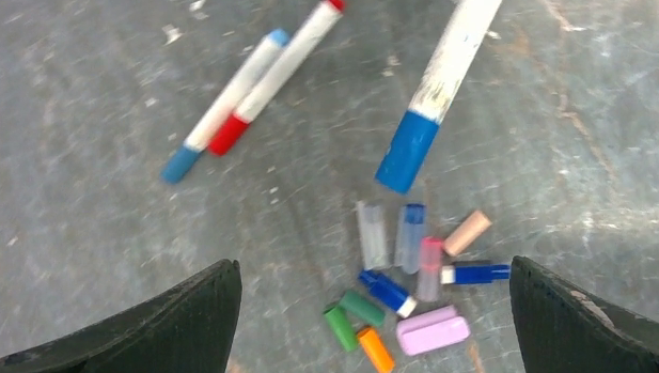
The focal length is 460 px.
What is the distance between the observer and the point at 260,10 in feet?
0.969

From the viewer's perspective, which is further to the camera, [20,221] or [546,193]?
[20,221]

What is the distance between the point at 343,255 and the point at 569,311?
212 millimetres

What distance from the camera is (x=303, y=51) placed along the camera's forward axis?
28.5cm

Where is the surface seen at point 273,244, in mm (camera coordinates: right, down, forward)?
(-36, 39, 312)

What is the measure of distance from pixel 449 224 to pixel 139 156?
0.212 m

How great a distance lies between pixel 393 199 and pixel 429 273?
0.052m

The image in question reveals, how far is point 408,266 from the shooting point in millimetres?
284

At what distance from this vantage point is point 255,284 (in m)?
0.319

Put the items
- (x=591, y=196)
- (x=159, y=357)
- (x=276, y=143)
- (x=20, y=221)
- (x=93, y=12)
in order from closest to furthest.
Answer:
1. (x=159, y=357)
2. (x=591, y=196)
3. (x=276, y=143)
4. (x=93, y=12)
5. (x=20, y=221)

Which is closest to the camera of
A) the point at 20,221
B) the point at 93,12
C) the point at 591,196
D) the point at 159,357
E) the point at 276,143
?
the point at 159,357

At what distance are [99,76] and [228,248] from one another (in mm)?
142

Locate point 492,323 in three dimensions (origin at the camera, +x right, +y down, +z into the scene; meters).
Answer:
(0.104, 0.087, 0.281)

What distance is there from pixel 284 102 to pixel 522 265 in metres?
0.203

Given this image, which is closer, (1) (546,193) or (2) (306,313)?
(1) (546,193)

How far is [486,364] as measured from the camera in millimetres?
285

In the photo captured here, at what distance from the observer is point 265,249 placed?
31.4 cm

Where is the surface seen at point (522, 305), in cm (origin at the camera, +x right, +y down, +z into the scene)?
(5.6, 3.4, 12.7)

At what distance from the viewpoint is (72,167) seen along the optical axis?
342 mm

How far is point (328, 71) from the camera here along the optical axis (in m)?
0.289

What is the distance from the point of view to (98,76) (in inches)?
12.93

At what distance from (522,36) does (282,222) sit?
18.6cm
